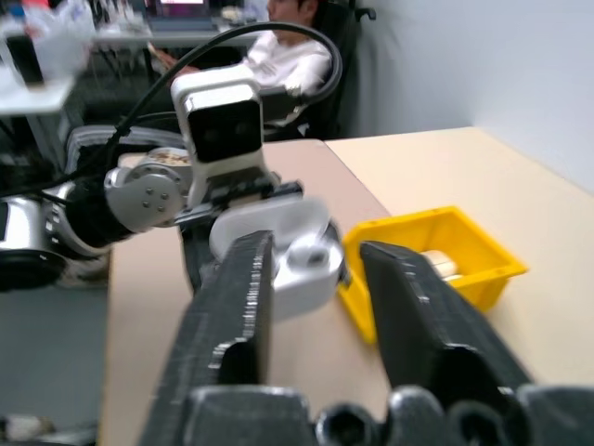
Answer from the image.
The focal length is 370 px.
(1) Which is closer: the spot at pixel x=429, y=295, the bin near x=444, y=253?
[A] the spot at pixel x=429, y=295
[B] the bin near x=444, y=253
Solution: A
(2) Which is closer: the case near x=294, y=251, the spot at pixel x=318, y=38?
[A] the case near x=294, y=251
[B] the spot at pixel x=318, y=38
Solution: A
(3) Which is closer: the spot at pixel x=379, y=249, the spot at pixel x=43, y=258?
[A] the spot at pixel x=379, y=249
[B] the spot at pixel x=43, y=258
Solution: A
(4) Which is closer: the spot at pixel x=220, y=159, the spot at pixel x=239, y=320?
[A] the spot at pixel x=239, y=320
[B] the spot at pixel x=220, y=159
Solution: A
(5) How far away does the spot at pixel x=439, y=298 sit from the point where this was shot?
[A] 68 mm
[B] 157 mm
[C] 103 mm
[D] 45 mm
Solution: A
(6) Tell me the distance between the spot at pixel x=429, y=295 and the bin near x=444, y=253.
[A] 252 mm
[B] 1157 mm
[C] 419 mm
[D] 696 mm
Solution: C
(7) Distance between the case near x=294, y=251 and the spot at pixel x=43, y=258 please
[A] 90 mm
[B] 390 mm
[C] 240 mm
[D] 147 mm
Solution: C
